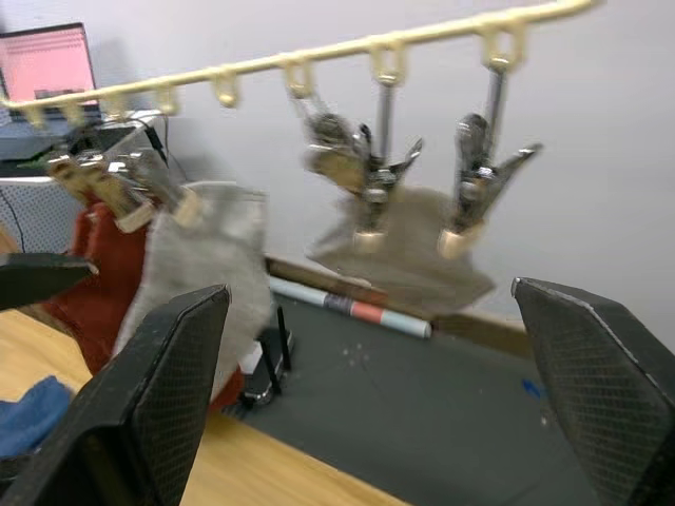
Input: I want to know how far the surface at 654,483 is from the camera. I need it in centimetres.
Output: 6.1
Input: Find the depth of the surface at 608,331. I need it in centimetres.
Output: 7.0
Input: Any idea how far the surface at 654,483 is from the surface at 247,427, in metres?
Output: 0.341
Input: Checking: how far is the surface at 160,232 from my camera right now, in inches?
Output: 9.6
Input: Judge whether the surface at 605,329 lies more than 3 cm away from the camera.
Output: Yes
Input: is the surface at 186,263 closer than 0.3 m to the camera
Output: Yes
